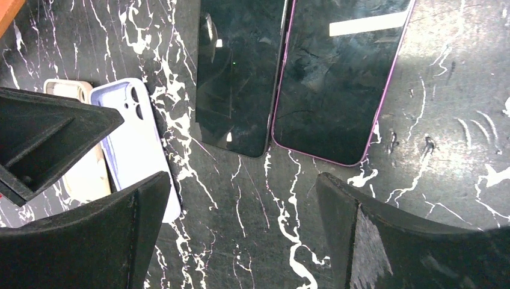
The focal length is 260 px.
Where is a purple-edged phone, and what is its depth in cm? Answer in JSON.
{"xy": [346, 32], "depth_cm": 16.5}
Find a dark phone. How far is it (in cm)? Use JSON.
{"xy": [241, 23], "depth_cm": 19.2}
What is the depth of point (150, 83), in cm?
24.8
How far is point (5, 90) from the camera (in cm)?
14.3
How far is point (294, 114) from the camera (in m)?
0.193
